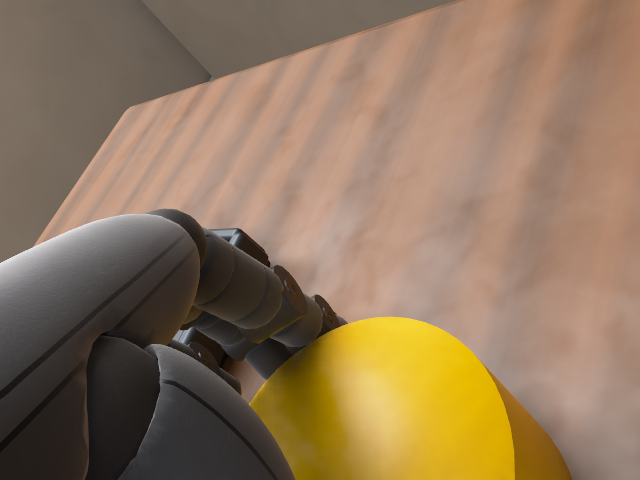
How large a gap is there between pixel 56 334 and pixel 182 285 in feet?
0.122

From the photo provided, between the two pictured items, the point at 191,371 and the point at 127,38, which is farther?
the point at 127,38

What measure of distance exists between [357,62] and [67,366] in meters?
0.340

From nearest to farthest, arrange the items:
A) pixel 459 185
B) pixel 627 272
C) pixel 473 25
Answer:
pixel 627 272 < pixel 459 185 < pixel 473 25

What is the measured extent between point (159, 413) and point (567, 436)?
0.140 meters

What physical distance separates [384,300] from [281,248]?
0.083m

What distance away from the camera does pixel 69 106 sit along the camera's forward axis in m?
2.260

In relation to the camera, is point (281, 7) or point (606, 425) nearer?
point (606, 425)

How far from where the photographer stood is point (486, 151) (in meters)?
0.267

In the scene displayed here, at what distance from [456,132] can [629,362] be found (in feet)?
0.467

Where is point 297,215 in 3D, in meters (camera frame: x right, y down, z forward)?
(-0.012, -0.013, 0.325)

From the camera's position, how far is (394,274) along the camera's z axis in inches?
10.12

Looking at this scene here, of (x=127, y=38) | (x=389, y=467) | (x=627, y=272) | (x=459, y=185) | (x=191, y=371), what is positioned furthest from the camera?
(x=127, y=38)

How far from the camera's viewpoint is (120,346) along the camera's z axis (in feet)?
0.286

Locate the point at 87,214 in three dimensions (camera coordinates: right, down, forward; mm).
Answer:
(-199, -22, 508)

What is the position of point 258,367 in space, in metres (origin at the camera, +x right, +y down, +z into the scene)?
(-0.022, 0.045, 0.212)

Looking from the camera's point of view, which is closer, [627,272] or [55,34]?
[627,272]

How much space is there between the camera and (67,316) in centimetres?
8.1

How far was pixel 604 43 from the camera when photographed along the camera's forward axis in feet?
0.862

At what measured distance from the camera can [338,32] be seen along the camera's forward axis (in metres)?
2.083

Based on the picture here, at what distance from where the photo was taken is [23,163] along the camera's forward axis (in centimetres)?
213.2

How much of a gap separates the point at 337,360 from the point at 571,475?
0.252ft

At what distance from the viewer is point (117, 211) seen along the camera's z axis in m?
0.474
